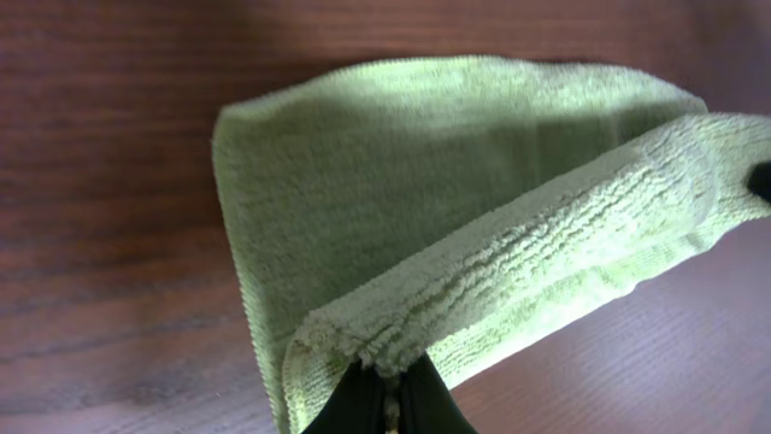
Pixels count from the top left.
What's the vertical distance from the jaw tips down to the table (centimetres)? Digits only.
6.7
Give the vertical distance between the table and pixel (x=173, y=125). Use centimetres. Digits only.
0.0
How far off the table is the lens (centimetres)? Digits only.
15.5
